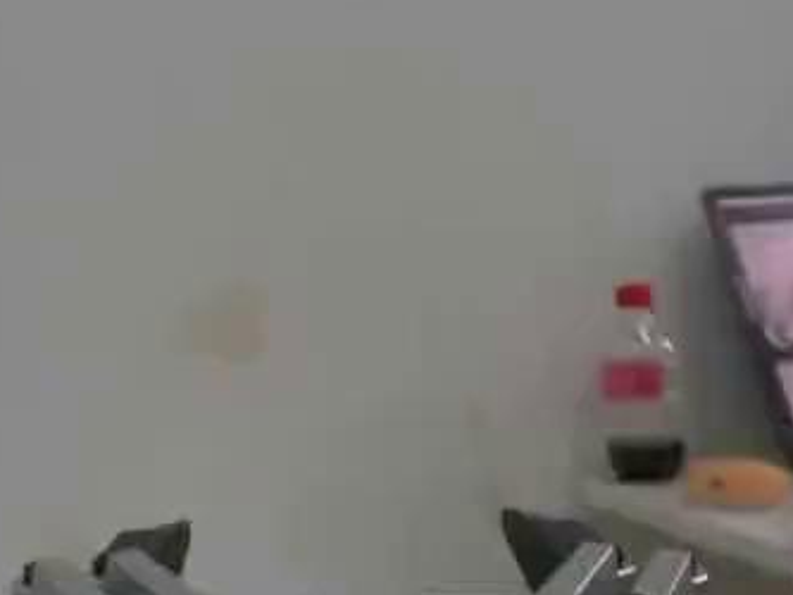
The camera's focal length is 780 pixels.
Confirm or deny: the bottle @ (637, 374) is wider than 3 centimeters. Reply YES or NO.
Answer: YES.
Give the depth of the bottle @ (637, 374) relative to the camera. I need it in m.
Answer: 0.647 meters.
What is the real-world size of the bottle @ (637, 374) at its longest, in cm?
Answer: 16.6 centimeters.
